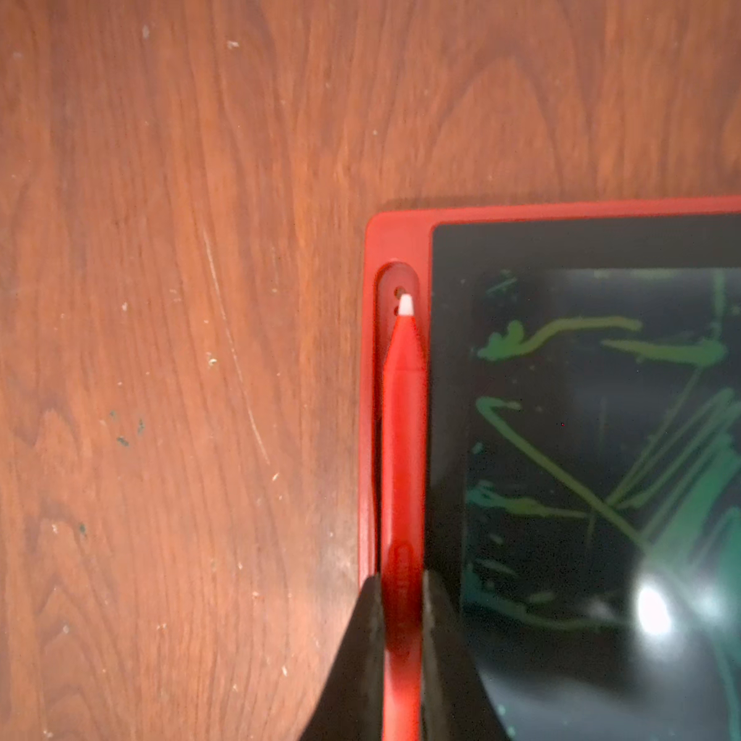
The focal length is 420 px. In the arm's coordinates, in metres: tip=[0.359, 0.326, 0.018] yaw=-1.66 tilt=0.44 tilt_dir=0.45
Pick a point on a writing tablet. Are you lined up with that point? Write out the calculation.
Writing tablet: at (731, 204)
Going straight down, the gripper lands at: (410, 602)
Offset right in the picture: about 0.058 m
Offset up in the picture: about 0.079 m
Picture right, in the arm's axes = (cos(yaw), sin(yaw)) = (cos(-1.66), sin(-1.66)) = (-0.089, -0.996)
Picture up, in the arm's axes = (-sin(yaw), cos(yaw)) = (0.996, -0.089)
Move = offset right * picture right + offset up * picture up = 0.058 * (-0.089, -0.996) + 0.079 * (0.996, -0.089) = (0.074, -0.065) m
Goal = tip + move = (0.359, 0.326) + (0.074, -0.065) = (0.433, 0.261) m
Distance to move = sqrt(0.074^2 + (-0.065)^2) = 0.098 m
Lined up (within 0.02 m)? 0.098 >= 0.02, so no
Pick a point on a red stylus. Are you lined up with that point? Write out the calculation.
Red stylus: at (404, 449)
Going straight down, the gripper lands at: (410, 602)
Offset right in the picture: about 0.000 m
Offset up in the picture: about 0.035 m
Picture right, in the arm's axes = (cos(yaw), sin(yaw)) = (cos(-1.66), sin(-1.66)) = (-0.089, -0.996)
Picture up, in the arm's axes = (-sin(yaw), cos(yaw)) = (0.996, -0.089)
Move = offset right * picture right + offset up * picture up = 0.000 * (-0.089, -0.996) + 0.035 * (0.996, -0.089) = (0.035, -0.003) m
Goal = tip + move = (0.359, 0.326) + (0.035, -0.003) = (0.394, 0.323) m
Distance to move = sqrt(0.035^2 + (-0.003)^2) = 0.035 m
Lined up (within 0.02 m)? 0.035 >= 0.02, so no
